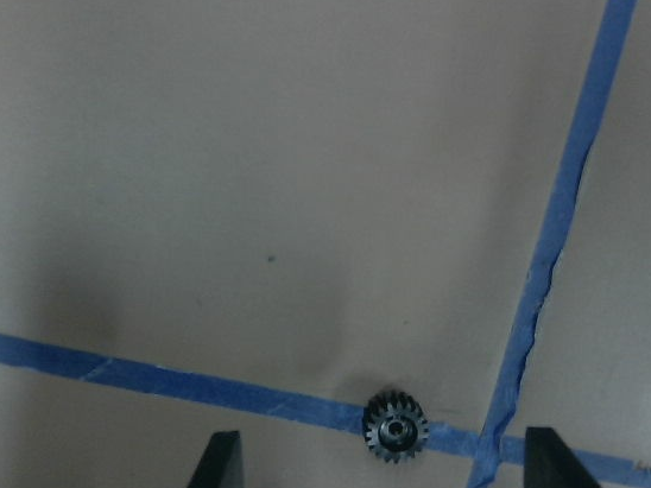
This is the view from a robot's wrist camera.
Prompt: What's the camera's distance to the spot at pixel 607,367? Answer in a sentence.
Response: I'd say 19.6 cm.

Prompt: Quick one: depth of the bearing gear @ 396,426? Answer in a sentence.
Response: That's 19.0 cm.

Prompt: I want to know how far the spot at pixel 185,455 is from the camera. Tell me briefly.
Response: 19.1 cm from the camera.

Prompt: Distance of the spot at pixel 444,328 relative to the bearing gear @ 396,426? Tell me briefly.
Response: Roughly 3.8 cm in a straight line.

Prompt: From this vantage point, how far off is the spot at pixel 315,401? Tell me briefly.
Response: 19.2 cm from the camera.

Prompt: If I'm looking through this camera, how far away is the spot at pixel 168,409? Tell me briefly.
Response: 18.9 cm, roughly.

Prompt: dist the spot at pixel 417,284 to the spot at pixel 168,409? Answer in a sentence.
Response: It's about 9.6 cm.

